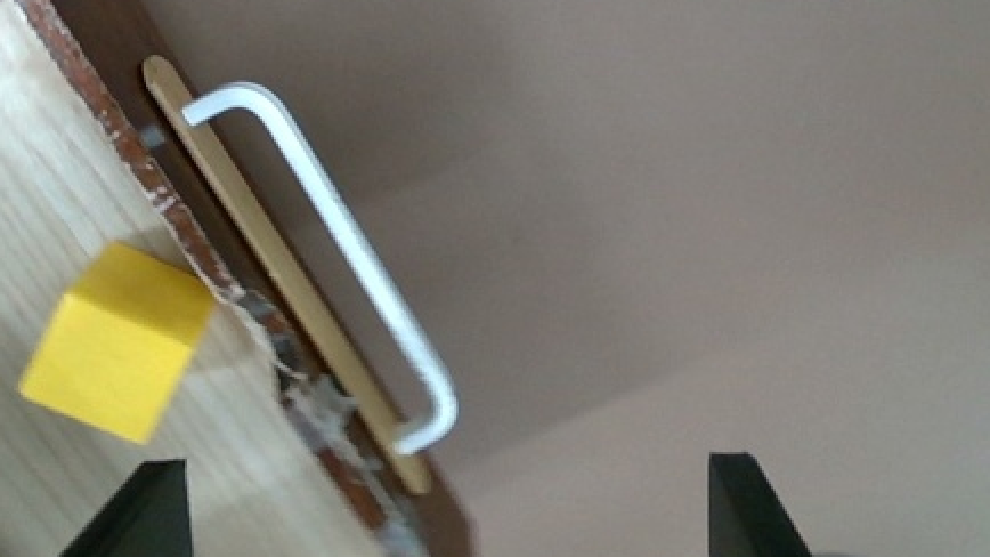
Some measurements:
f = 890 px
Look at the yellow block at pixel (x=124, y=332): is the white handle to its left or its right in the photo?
right

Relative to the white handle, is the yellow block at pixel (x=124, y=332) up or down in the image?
up

